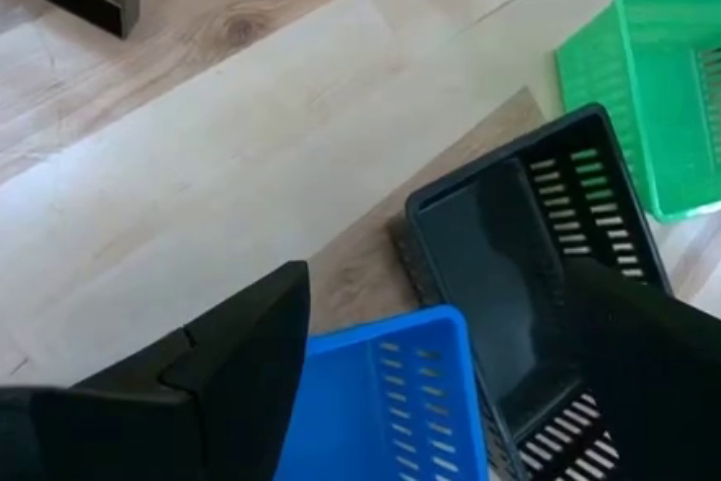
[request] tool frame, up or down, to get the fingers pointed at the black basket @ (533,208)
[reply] down
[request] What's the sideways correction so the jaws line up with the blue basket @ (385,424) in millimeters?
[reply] 12 to the left
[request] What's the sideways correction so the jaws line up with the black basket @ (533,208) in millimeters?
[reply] 67 to the right
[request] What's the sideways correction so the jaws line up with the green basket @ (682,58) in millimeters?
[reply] 187 to the right
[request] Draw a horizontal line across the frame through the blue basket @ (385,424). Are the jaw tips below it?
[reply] no
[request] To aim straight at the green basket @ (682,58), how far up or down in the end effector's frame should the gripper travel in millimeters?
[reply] 20 up
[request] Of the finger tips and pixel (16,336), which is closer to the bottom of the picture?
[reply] pixel (16,336)
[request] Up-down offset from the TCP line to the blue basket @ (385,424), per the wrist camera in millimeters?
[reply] 119 down
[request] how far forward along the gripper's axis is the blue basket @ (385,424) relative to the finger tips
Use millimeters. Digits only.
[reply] 86
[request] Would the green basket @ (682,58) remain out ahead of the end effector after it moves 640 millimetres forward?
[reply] no
